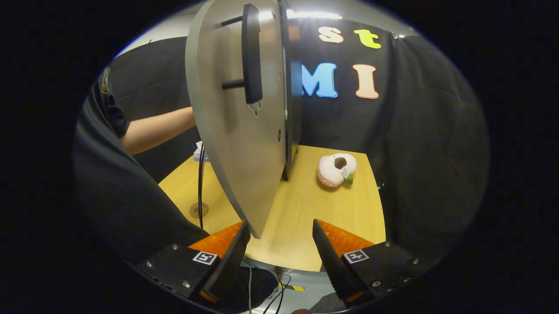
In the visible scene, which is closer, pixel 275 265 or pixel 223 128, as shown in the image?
pixel 223 128

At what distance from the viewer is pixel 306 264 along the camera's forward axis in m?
0.287

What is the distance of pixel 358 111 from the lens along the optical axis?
2.451 ft

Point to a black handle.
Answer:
[252, 52]

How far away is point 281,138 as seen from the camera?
0.398 meters

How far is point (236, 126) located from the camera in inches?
5.38

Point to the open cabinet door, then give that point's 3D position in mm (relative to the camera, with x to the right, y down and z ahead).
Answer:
(238,144), at (-46, -20, 146)

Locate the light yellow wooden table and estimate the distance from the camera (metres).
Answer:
(332, 209), 0.451 metres

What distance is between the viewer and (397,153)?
63.9 cm

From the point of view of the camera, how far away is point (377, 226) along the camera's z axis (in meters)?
0.359

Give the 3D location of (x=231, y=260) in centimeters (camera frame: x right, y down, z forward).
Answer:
(-3.5, 8.1, 7.0)

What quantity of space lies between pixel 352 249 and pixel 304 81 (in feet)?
3.121

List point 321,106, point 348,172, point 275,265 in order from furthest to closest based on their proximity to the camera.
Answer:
point 321,106
point 348,172
point 275,265

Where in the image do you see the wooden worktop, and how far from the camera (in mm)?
(305, 209), 459 mm

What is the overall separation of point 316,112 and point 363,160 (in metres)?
0.445

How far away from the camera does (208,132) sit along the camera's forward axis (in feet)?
0.310

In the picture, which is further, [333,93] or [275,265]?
[333,93]

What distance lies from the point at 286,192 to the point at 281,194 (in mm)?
21

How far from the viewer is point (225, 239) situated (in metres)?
0.095

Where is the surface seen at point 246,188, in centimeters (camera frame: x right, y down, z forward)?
(-4.5, 4.2, 18.0)

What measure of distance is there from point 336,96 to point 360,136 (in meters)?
0.340
